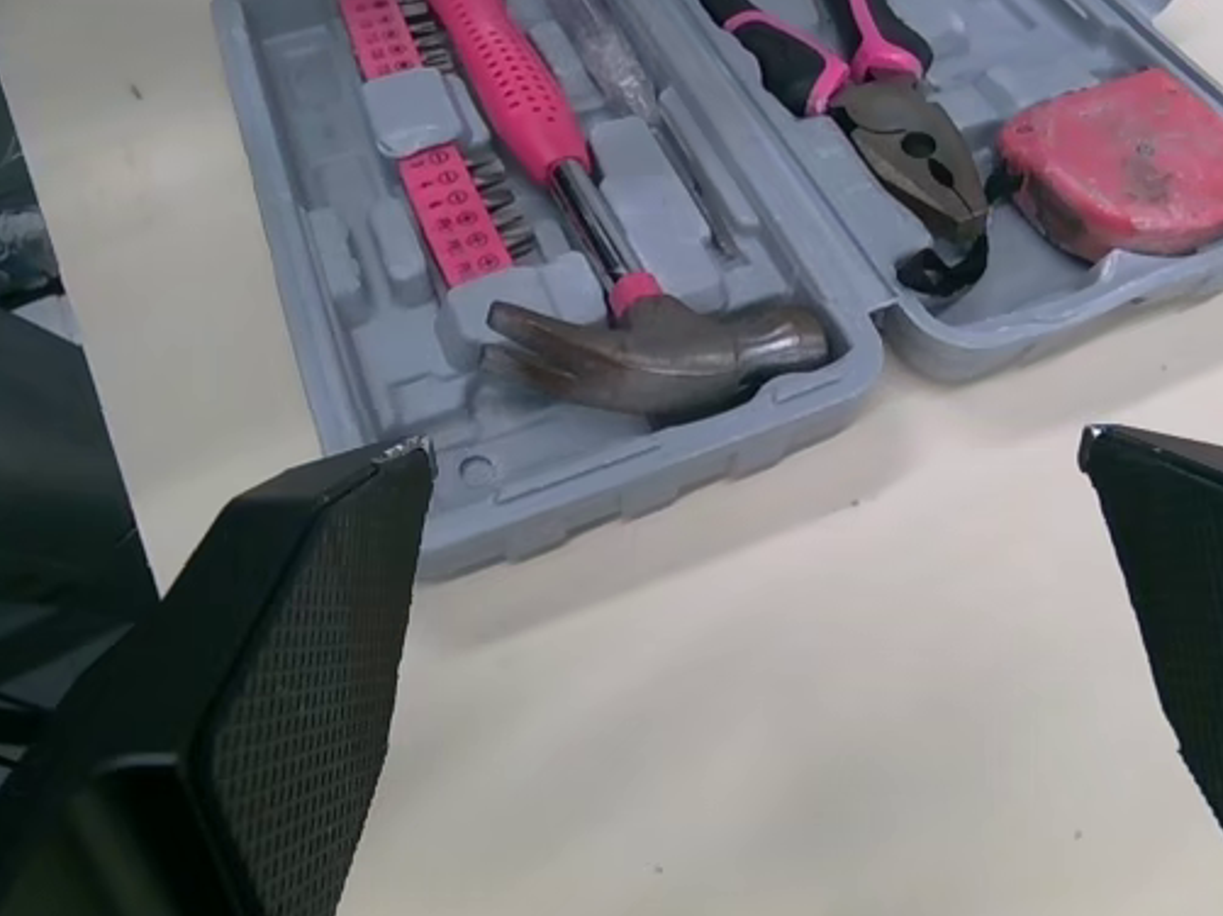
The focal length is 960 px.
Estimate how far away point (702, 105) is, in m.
0.26
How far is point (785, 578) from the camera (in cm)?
19.8
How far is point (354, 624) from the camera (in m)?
0.08
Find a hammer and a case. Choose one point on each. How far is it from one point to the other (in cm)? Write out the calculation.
Hammer: pixel (671, 359), depth ≈ 21.0 cm
Case: pixel (1029, 18), depth ≈ 29.1 cm
Difference across the image ≈ 15.3 cm
Depth difference = 29.1 - 21.0 = 8.1 cm
Straight-line distance = sqrt(difference across the image^2 + depth difference^2) = sqrt(15.3^2 + 8.1^2) = 17.3 cm
